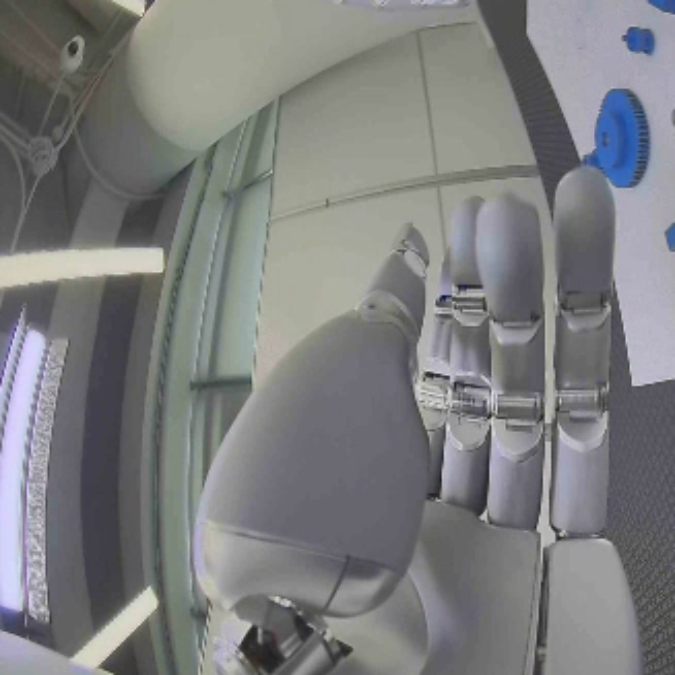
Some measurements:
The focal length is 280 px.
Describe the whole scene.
A grey robotic hand with jointed fingers fills much of the view, seen indoors through a camera that bends straight lines. Blue plastic parts lie on a white surface at the upper right. Bright ceiling lights and pale wall panels are visible in the background.
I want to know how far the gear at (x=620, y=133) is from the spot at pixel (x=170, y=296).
around 219 cm
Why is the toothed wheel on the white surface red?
The toothed wheel is actually blue, not red.
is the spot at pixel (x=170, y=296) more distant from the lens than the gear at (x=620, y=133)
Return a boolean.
true
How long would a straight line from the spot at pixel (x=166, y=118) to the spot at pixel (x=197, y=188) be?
around 55 cm
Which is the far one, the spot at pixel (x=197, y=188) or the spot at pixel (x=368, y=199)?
the spot at pixel (x=197, y=188)
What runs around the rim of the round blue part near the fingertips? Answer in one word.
Teeth
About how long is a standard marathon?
About 42 kilometres
